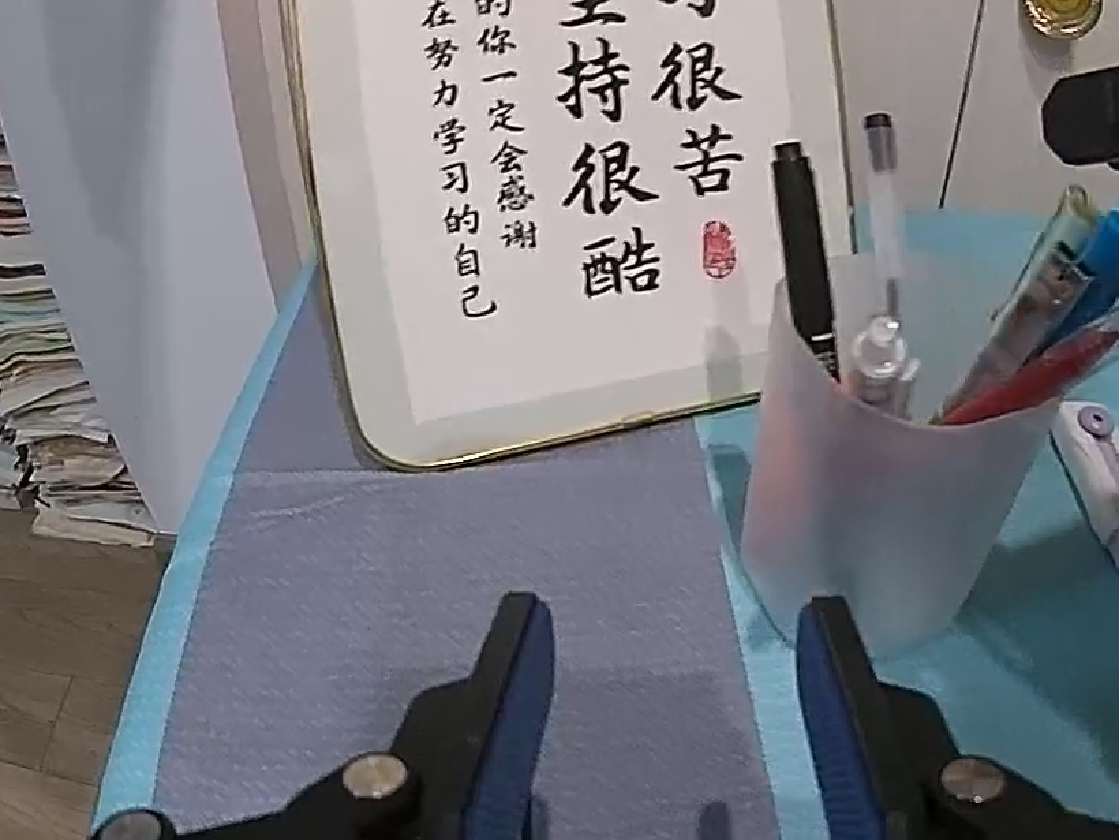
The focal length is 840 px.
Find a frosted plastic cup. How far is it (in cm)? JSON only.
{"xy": [867, 506], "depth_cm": 19.2}
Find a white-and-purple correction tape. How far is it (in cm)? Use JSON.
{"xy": [1093, 450], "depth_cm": 28.8}
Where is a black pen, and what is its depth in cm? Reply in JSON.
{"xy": [790, 167], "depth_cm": 19.8}
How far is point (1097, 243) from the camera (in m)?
0.166
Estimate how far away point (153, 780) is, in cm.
17.9
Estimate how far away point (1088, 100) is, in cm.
14.8
